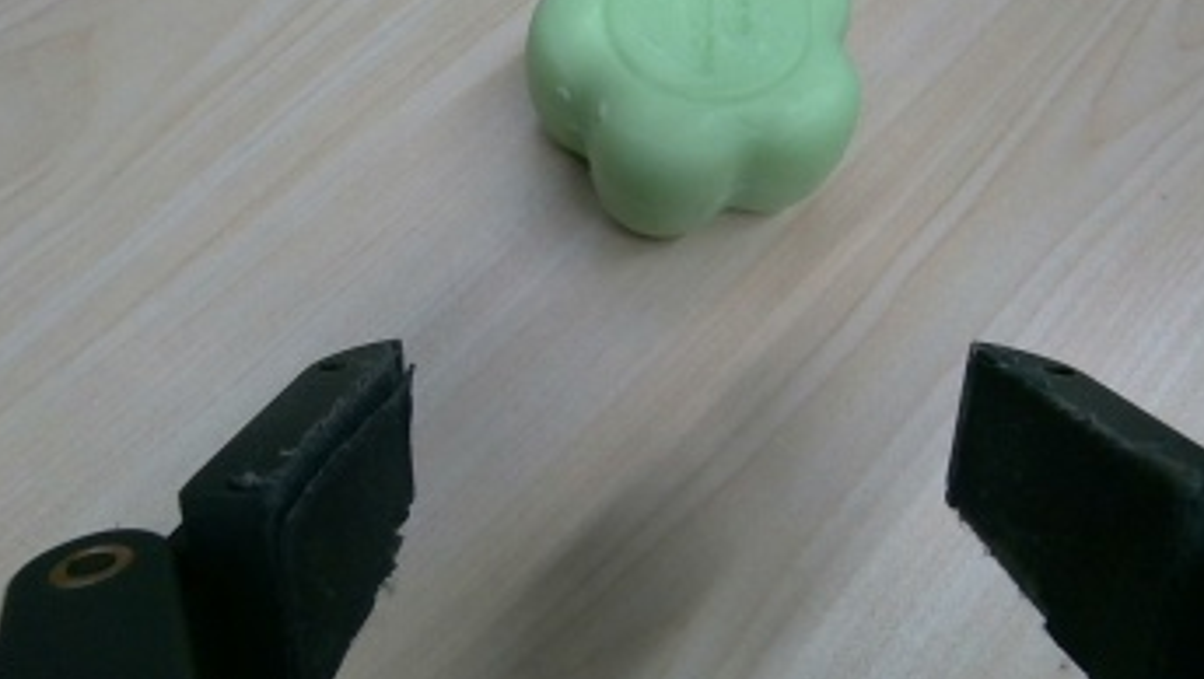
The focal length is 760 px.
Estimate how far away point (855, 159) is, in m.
0.171
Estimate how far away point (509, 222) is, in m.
0.163
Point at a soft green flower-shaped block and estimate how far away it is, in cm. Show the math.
Pixel: (691, 68)
Opposite edges: (533, 91), (846, 56)
Apparent span = sqrt((846 - 533)**2 + (91 - 56)**2) = 315 px
Real span ~ 5.9 cm
Distance from the camera = focal length * real span / apparent span = 760 * 5.9 / 315 = 14.2 cm
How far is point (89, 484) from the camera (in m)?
0.144
